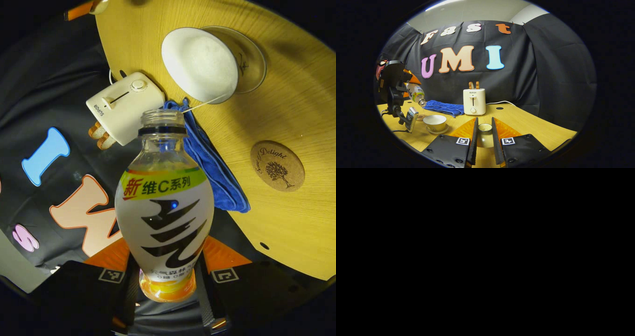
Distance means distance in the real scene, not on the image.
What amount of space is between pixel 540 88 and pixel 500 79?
43.1cm

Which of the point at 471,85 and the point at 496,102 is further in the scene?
the point at 496,102

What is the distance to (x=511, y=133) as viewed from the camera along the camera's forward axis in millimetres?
74

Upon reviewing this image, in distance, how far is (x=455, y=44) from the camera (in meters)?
0.745

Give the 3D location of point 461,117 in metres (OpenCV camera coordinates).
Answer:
(-0.141, 0.213, 0.391)

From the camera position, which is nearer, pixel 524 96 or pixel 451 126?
pixel 451 126

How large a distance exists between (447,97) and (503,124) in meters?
0.817

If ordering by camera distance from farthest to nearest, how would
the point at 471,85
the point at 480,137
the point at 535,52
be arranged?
the point at 535,52 → the point at 471,85 → the point at 480,137

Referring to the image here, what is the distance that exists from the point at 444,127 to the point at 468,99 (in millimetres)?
240

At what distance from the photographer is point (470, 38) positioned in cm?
75.6

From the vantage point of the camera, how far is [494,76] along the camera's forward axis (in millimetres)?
749

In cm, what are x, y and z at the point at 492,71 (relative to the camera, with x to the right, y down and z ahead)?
(7.5, -16.3, 76.5)

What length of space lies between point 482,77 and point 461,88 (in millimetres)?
263

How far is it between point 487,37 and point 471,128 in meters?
1.026

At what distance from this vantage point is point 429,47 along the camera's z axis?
742 millimetres

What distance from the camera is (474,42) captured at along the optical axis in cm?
75.3

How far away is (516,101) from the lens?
71.6 cm

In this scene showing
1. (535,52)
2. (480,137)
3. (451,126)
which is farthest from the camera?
(535,52)

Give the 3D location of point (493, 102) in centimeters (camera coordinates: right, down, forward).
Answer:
(8.0, 19.3, 73.7)

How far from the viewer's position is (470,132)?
81 mm

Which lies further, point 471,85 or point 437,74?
point 437,74

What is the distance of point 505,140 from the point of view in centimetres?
5.6

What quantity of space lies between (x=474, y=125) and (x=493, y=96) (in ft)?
2.105
